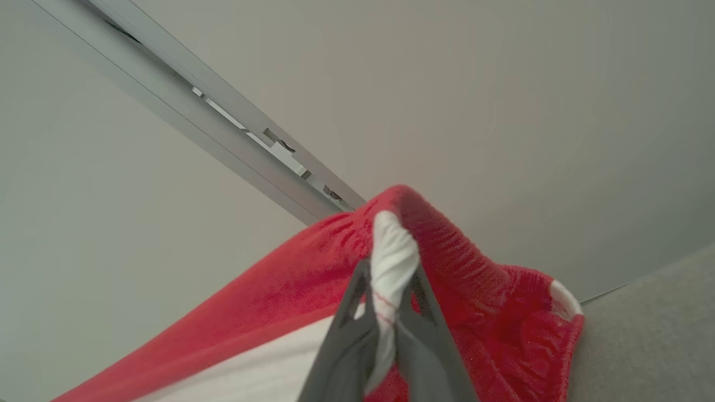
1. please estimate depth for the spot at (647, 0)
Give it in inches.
10.3 in
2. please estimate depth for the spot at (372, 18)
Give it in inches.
12.2 in
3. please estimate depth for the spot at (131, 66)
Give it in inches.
14.8 in
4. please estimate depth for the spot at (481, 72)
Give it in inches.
12.3 in
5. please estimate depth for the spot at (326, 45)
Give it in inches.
12.9 in
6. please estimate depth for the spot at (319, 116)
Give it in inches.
14.2 in
